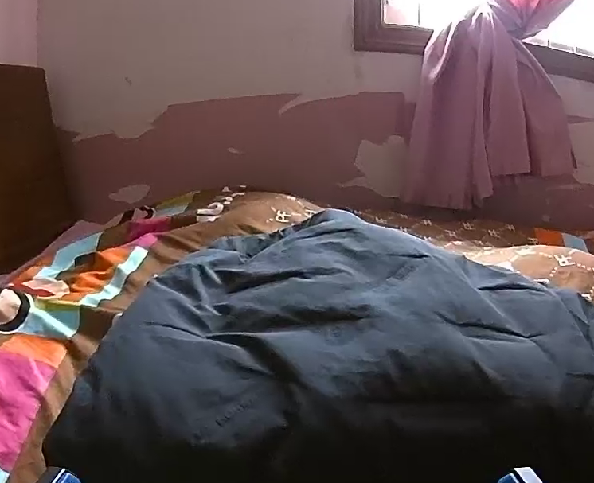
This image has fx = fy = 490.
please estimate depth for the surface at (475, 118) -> 113.8 centimetres.
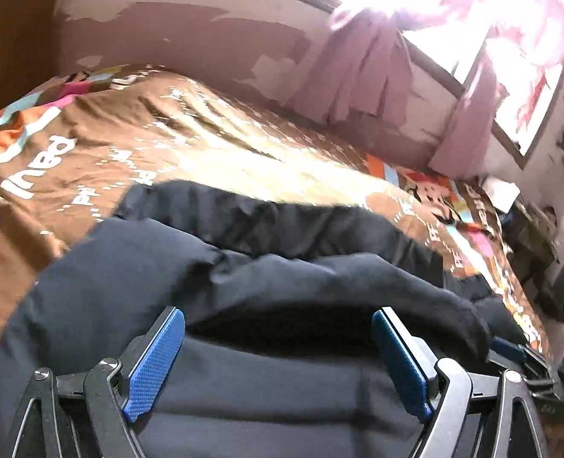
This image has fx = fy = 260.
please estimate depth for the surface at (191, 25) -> 64.8 centimetres.
